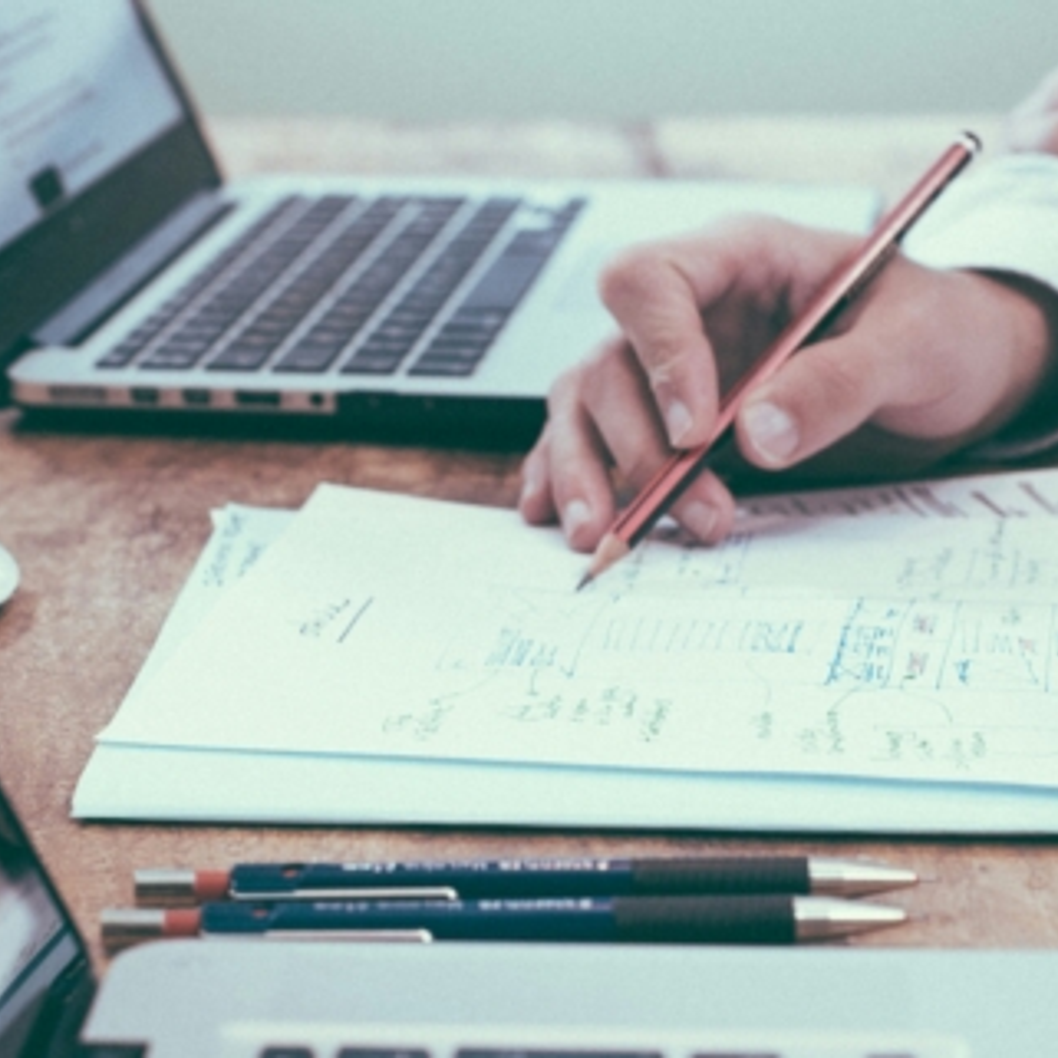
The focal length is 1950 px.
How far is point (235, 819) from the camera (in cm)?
35.4
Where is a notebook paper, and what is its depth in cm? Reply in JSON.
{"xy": [825, 634], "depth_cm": 39.9}
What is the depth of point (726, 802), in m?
0.348
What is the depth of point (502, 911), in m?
0.316
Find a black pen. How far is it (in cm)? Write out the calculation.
Pixel: (512, 917)
Opposite edges: (103, 924), (901, 917)
Apparent size = √((901 - 103)² + (924 - 917)²) = 798 px
True size ≈ 12.9 cm
Depth = focal length × true size / apparent size = 1950 × 12.9 / 798 = 31.5 cm
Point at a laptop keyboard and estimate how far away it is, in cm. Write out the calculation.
Pixel: (354, 288)
Opposite edges: (100, 360), (575, 225)
Apparent size = √((575 - 100)² + (360 - 225)²) = 494 px
True size ≈ 14.7 cm
Depth = focal length × true size / apparent size = 1950 × 14.7 / 494 = 58.0 cm
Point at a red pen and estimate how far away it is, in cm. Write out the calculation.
Pixel: (779, 357)
Opposite edges: (578, 588), (973, 136)
Apparent size = √((973 - 578)² + (588 - 136)²) = 600 px
True size ≈ 13.7 cm
Depth = focal length × true size / apparent size = 1950 × 13.7 / 600 = 44.5 cm
